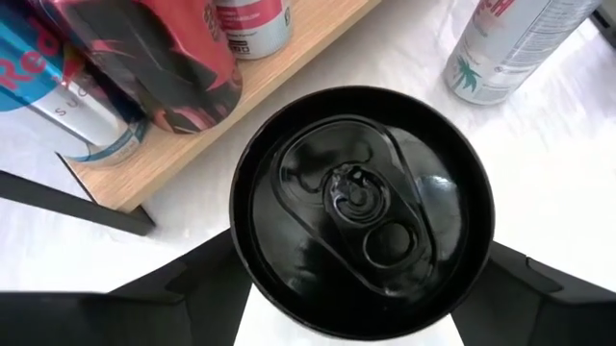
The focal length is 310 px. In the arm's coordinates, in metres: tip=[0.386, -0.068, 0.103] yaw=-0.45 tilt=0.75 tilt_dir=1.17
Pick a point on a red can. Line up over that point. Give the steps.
Red can: pixel (155, 42)
Going straight down, the gripper lands at: (339, 230)
Error right in the image ~ -0.073 m
Error up in the image ~ 0.075 m
Image right, in the arm's axes = (cos(yaw), sin(yaw)) = (cos(-0.45), sin(-0.45)) = (0.900, -0.435)
Image up, in the arm's axes = (-sin(yaw), cos(yaw)) = (0.435, 0.900)
Move = error right * image right + error up * image up = -0.073 * (0.900, -0.435) + 0.075 * (0.435, 0.900) = (-0.033, 0.099) m
Target = tip + move = (0.386, -0.068) + (-0.033, 0.099) = (0.353, 0.031) m
Distance to move = sqrt((-0.033)**2 + 0.099**2) = 0.104 m
Lined up before moving (within 0.02 m)? 0.104 >= 0.02, so no
